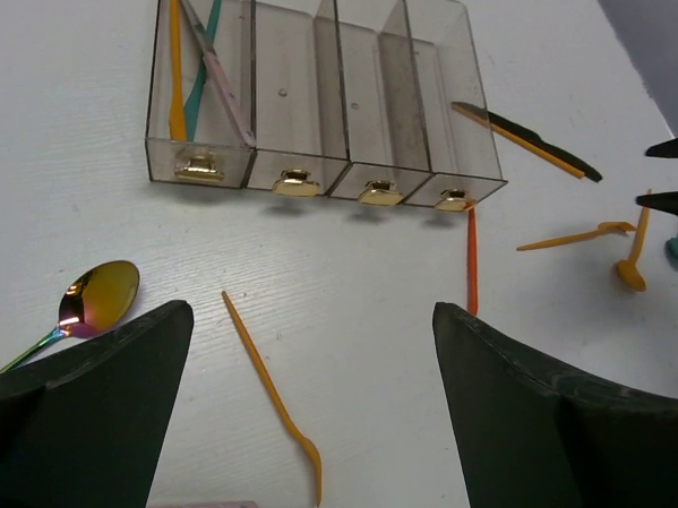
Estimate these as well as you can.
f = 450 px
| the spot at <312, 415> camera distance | 35.3 cm |
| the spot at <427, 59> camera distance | 53.5 cm |
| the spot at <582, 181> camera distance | 55.8 cm |
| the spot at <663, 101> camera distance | 71.8 cm |
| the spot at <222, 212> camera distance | 38.4 cm |
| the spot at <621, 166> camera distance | 59.5 cm |
